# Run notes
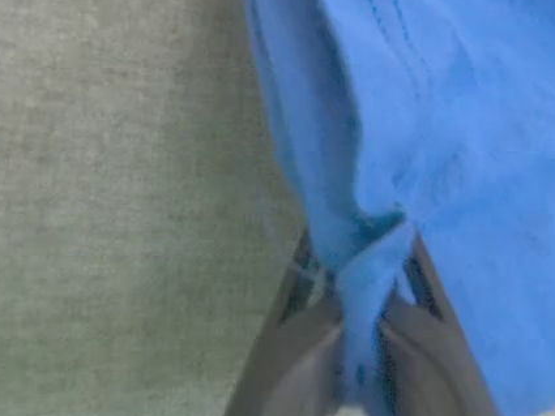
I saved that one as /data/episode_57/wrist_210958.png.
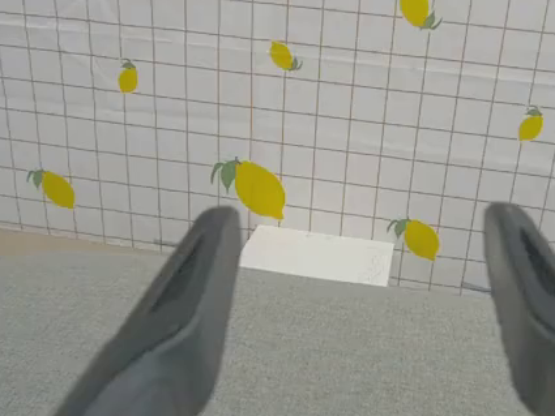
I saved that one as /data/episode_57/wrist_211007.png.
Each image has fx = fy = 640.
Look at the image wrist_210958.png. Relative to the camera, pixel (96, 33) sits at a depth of 5.1 in.
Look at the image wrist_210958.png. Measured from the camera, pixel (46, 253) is 4.9 in away.
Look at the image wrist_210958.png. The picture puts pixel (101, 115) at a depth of 5.1 in.
